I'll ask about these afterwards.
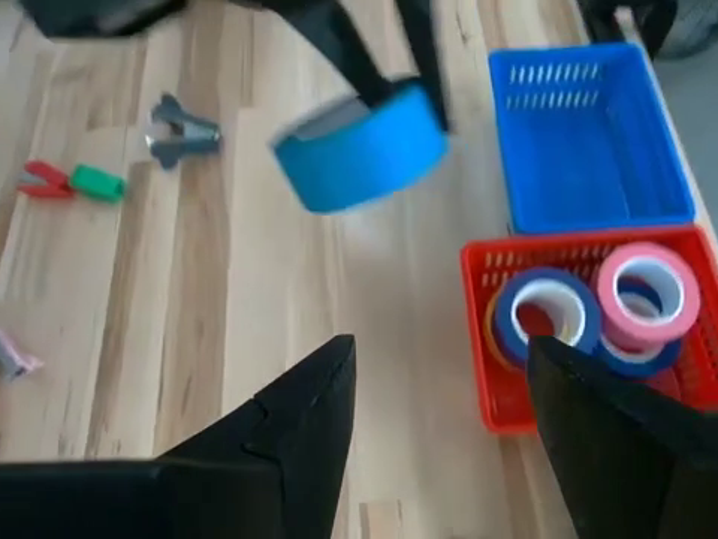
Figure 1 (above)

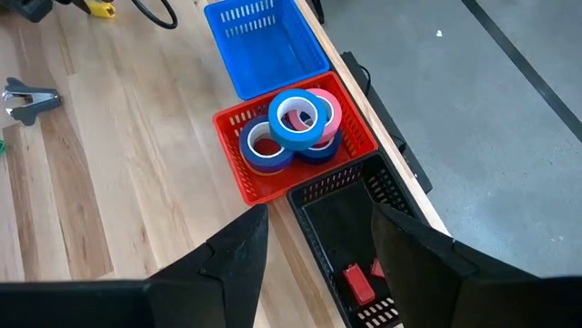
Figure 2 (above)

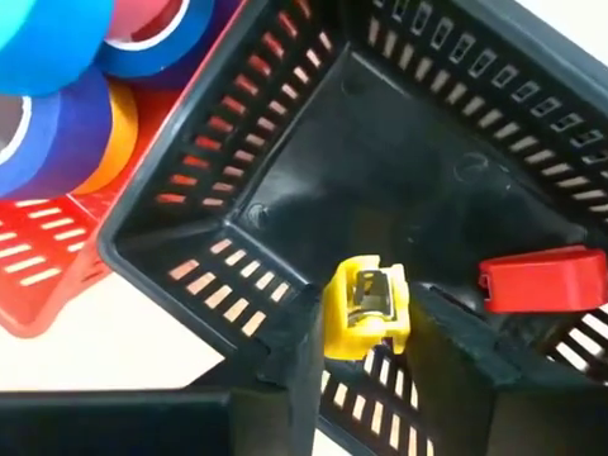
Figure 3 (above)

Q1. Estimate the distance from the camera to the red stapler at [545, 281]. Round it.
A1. ~13 centimetres

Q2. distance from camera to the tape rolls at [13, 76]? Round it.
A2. ~11 centimetres

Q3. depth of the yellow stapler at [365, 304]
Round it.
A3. ~10 centimetres

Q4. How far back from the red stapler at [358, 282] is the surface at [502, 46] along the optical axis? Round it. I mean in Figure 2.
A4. ~123 centimetres

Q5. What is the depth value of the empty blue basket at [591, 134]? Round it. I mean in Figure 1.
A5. ~38 centimetres

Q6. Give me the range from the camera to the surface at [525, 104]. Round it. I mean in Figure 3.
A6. ~11 centimetres

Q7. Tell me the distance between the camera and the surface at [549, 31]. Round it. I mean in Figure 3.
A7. ~9 centimetres

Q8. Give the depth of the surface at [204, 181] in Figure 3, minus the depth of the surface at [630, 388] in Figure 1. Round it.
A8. 6 centimetres

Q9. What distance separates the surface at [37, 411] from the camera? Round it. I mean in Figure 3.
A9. ~4 centimetres

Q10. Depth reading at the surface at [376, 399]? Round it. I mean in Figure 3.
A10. ~13 centimetres

